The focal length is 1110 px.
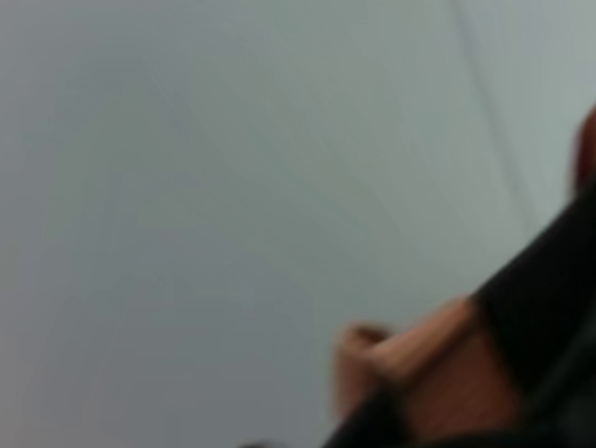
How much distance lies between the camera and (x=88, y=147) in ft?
1.261

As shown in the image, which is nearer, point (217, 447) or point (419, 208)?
point (217, 447)

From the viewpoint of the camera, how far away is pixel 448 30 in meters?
0.537

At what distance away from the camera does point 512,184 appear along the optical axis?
0.574m

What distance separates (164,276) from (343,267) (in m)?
0.097

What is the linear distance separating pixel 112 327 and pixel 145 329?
0.015 metres

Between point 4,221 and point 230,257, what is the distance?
3.91 inches

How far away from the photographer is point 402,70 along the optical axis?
0.510m

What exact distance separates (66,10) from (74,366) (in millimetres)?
122

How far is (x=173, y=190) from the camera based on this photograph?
0.411m

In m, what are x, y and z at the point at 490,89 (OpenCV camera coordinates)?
(0.096, -0.068, 0.560)

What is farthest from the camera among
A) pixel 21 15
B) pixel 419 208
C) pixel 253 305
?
pixel 419 208

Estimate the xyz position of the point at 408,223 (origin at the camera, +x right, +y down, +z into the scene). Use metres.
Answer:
(0.050, -0.001, 0.510)

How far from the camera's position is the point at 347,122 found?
48.2cm

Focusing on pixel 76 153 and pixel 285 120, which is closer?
pixel 76 153

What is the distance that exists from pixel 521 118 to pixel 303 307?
0.188 metres

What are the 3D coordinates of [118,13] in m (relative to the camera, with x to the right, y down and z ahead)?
(-0.064, -0.075, 0.395)

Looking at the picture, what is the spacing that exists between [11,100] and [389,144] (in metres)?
0.194

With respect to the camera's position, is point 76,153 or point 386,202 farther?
point 386,202

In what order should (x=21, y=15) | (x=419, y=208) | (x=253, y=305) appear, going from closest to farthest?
(x=21, y=15), (x=253, y=305), (x=419, y=208)

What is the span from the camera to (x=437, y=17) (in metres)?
0.531

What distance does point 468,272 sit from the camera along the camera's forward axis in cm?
54.2

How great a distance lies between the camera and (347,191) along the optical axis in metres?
0.480
